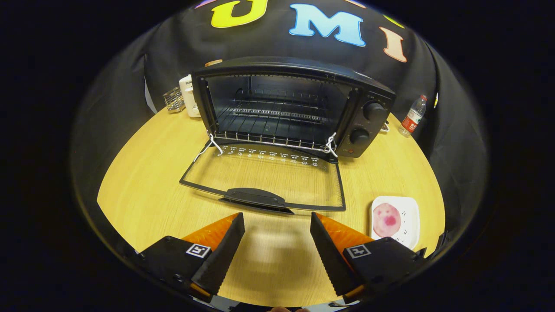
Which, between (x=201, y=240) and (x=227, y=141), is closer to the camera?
(x=201, y=240)

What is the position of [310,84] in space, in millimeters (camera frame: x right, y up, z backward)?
(84, 256, -347)

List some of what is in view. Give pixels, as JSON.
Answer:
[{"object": "bottle", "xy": [414, 115]}, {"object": "white plate", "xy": [407, 208]}, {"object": "rack", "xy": [269, 129]}]

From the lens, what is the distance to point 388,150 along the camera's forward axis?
342 millimetres

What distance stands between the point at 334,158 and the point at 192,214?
28.2 centimetres

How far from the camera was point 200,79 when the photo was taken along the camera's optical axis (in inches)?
6.31

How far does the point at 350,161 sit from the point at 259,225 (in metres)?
0.251

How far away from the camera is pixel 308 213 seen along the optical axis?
0.220m

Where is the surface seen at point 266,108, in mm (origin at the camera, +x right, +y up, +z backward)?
(-39, 159, -350)

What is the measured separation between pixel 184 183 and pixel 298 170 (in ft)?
0.690

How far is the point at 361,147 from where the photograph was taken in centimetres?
25.3

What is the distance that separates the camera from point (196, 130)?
0.333 m

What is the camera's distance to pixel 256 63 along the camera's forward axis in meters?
0.154

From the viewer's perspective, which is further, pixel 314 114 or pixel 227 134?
pixel 314 114

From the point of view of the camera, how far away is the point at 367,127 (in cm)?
21.4

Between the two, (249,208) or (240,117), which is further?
(240,117)

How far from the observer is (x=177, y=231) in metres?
0.168

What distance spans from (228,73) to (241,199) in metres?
0.208
